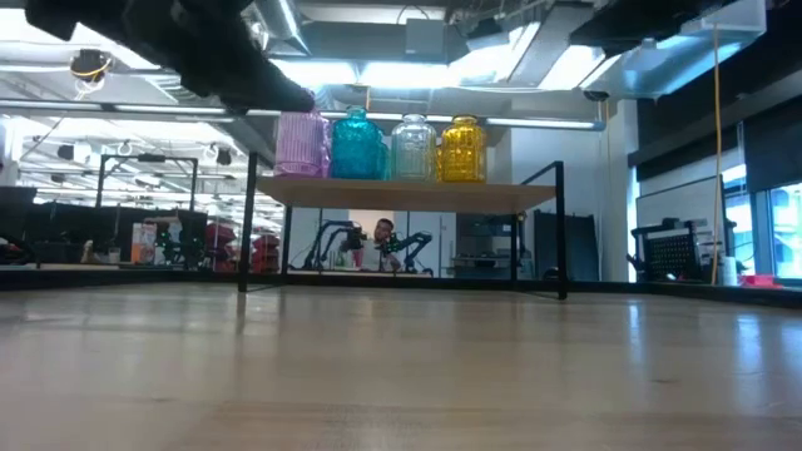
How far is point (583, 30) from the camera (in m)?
0.39
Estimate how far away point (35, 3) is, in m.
0.30
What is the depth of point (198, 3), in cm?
29.6
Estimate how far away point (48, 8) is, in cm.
30.7
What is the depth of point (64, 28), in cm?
32.7
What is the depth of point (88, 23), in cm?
30.9
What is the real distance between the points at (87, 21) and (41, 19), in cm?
3.2
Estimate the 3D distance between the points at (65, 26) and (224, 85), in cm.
15.0
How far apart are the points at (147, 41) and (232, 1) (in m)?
0.13
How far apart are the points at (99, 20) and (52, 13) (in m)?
0.04
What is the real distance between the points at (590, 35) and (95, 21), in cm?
41.6
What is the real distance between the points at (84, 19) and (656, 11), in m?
0.47
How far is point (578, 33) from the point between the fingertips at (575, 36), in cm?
0.6
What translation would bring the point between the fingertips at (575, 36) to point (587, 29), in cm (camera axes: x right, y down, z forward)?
0.7, -0.3, -0.9
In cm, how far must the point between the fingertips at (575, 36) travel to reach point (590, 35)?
1.4
